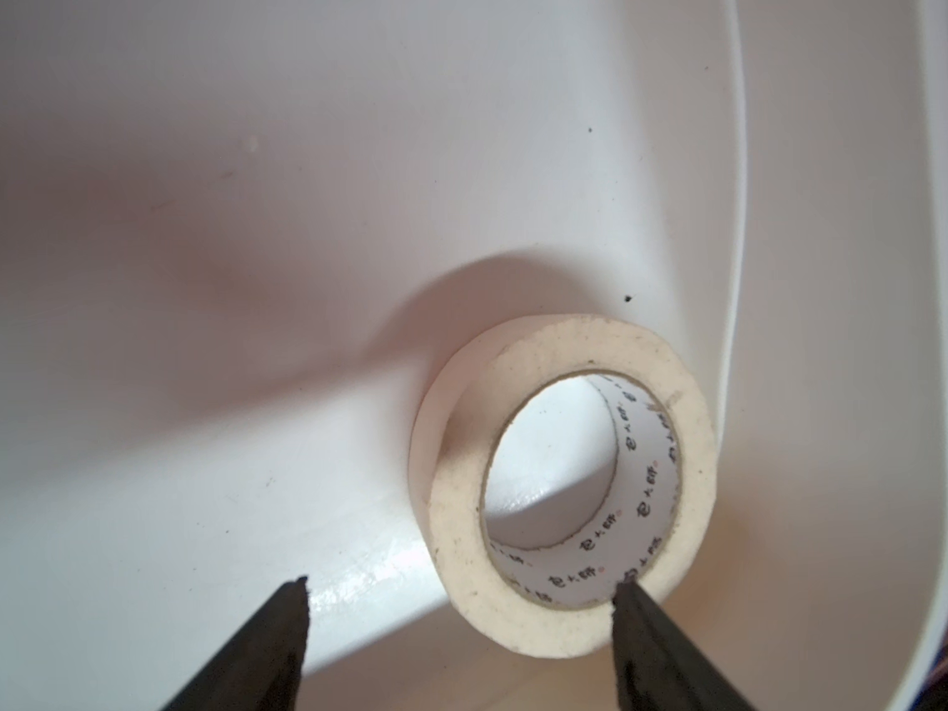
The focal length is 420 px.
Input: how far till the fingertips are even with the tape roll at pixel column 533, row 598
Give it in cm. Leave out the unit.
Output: 3.2
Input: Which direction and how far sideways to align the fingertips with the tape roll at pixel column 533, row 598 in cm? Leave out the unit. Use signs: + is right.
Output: 2.7
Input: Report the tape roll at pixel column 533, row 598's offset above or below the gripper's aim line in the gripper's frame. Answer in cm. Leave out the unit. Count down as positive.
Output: 4.3
